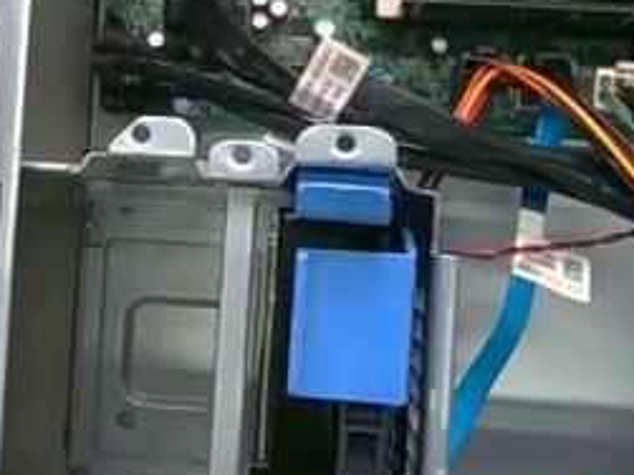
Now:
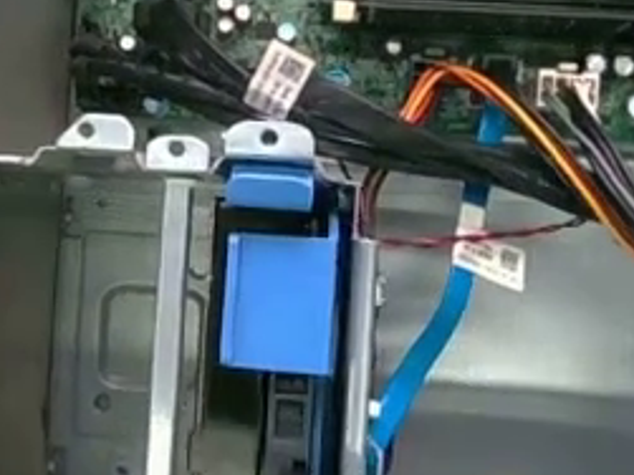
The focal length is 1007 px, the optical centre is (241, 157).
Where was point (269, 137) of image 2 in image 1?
[345, 143]
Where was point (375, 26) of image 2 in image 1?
[419, 22]
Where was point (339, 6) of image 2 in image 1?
[383, 1]
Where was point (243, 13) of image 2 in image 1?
[278, 8]
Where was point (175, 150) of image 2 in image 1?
[240, 156]
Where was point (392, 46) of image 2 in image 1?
[438, 44]
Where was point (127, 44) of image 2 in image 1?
[155, 40]
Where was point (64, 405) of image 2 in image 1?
[86, 423]
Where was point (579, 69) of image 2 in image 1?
out of view
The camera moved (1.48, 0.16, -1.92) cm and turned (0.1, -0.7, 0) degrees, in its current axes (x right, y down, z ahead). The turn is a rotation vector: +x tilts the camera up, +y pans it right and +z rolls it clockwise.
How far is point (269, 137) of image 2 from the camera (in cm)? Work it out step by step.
Same point in image 1: (345, 143)
Lens distortion: small
Corrected for the turn = (345, 143) rotated by (-0.1, 0.7, 0) degrees = (357, 145)
Parallax in x = 357 - 269 = 88 px
Pixels from centre = 357 - 241 = 116 px
Depth = (focal length × move right - pixels from centre × move ahead) / parallax = (1007 × 1.48 - 116 × (-1.92)) / 88 = (1490.36 - (-222.72)) / 88 = 1713.08 / 88 = 19.5 cm
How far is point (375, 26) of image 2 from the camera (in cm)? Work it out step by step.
Same point in image 1: (419, 22)
Lens distortion: small
Corrected for the turn = (419, 22) rotated by (-0.1, 0.7, 0) degrees = (432, 23)
Parallax in x = 432 - 375 = 57 px
Pixels from centre = 432 - 241 = 191 px
Depth = (focal length × move right - pixels from centre × move ahead) / parallax = (1007 × 1.48 - 191 × (-1.92)) / 57 = (1490.36 - (-366.72)) / 57 = 1857.08 / 57 = 32.6 cm
